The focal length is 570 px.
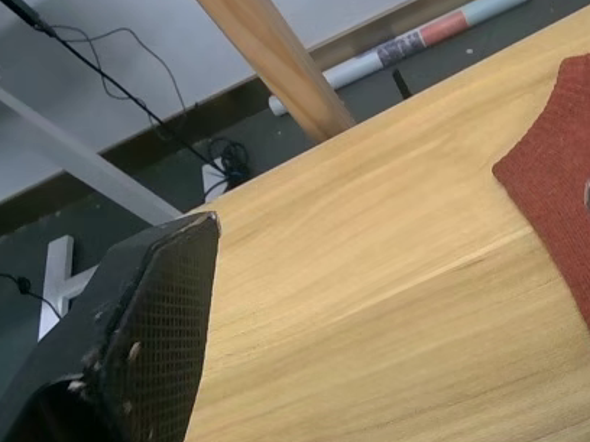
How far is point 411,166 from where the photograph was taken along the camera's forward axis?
0.302 m

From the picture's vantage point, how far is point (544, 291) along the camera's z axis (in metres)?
0.233

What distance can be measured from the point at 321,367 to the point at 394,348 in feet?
0.123

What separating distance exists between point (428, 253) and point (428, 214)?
2.2 cm

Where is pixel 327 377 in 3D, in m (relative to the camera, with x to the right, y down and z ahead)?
(0.016, 0.073, 0.270)

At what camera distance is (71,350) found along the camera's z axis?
7.1cm

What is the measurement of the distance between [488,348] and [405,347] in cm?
3.8

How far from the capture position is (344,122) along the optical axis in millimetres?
334

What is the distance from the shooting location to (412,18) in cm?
112.6

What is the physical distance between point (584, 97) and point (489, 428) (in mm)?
159

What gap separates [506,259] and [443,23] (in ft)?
3.245

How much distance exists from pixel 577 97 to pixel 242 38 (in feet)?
0.547

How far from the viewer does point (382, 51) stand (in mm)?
1154

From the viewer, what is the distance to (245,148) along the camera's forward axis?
50.72 inches

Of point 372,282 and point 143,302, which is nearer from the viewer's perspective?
point 143,302

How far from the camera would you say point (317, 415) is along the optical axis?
0.867 feet

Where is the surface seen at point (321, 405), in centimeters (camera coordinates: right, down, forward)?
(1.3, 8.4, 26.5)

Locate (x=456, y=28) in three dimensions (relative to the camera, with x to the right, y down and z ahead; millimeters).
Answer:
(333, -398, 1117)

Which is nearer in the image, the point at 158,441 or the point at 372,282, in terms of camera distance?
the point at 158,441

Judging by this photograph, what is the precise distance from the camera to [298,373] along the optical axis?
0.916 feet
